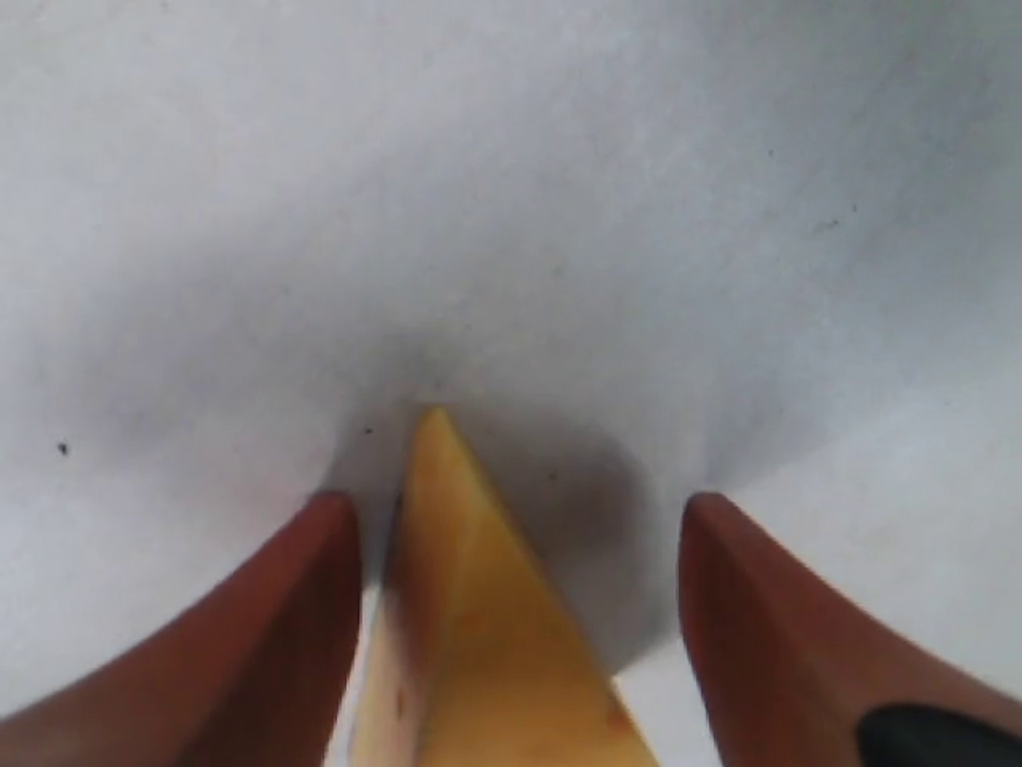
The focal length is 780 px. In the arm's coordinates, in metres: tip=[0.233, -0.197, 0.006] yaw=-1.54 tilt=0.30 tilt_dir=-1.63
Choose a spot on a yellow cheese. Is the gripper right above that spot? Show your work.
Yellow cheese: at (484, 678)
Where the gripper would land: (518, 557)
Gap right in the image: about -0.012 m
Gap up in the image: about 0.002 m
Image right, in the arm's axes = (cos(yaw), sin(yaw)) = (cos(-1.54), sin(-1.54)) = (0.031, -1.000)
Image up, in the arm's axes = (-sin(yaw), cos(yaw)) = (1.000, 0.031)
Move = gap right * image right + gap up * image up = -0.012 * (0.031, -1.000) + 0.002 * (1.000, 0.031) = (0.002, 0.012) m
Target = tip + move = (0.233, -0.197) + (0.002, 0.012) = (0.235, -0.185) m
Length of the move = sqrt(0.002^2 + 0.012^2) = 0.012 m
Lined up (within 0.02 m)? 0.012 < 0.02, so yes
